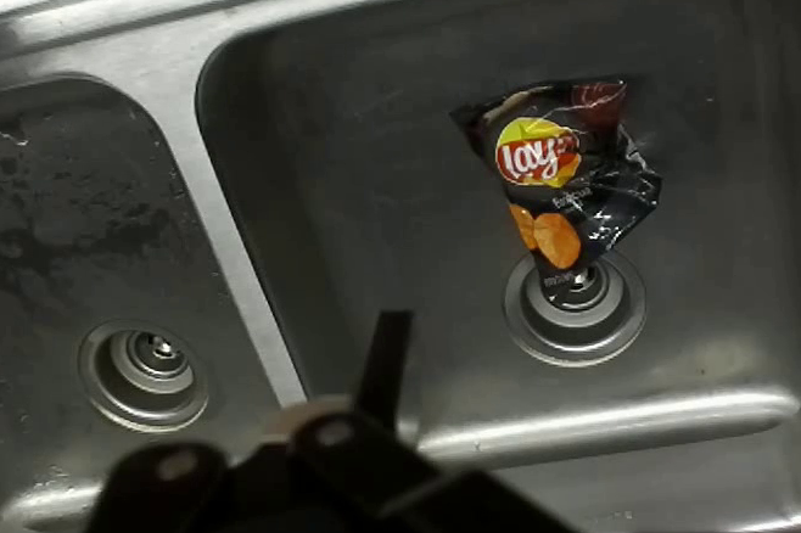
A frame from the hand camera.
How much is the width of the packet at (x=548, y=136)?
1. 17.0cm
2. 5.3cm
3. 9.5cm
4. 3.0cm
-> 3
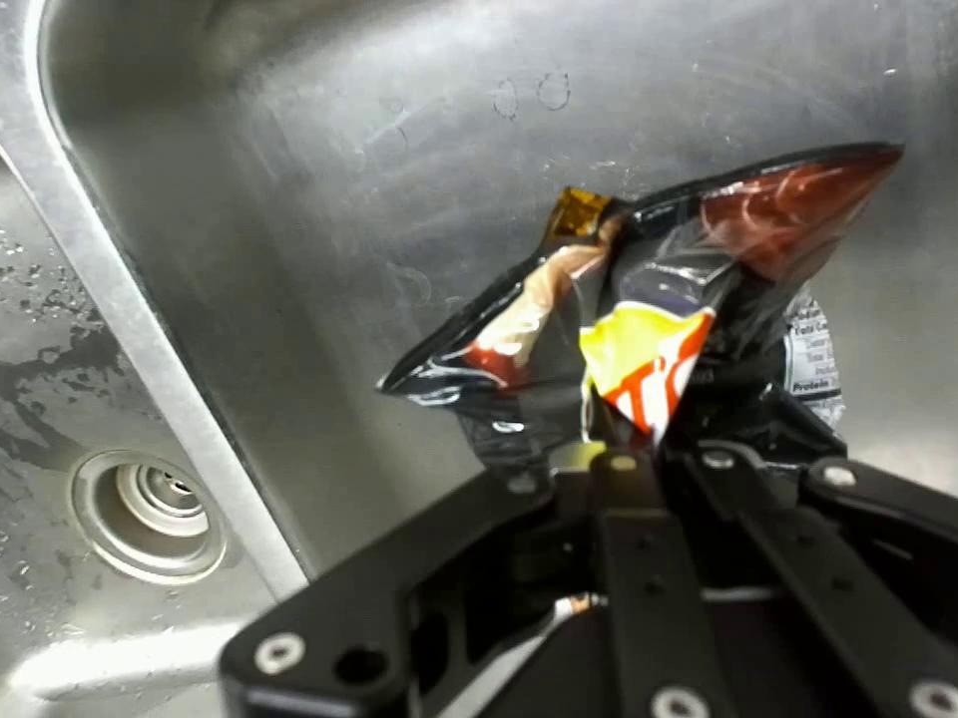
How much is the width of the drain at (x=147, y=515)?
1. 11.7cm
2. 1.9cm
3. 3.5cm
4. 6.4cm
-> 1
